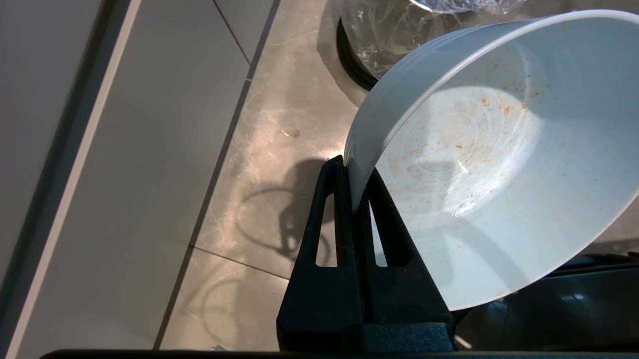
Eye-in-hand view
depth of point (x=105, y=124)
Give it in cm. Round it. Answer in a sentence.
From the viewpoint of this photo, point (x=105, y=124) is 24 cm away.
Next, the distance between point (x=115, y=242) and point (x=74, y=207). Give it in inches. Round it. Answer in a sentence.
Point (x=115, y=242) and point (x=74, y=207) sit about 3 in from each other.
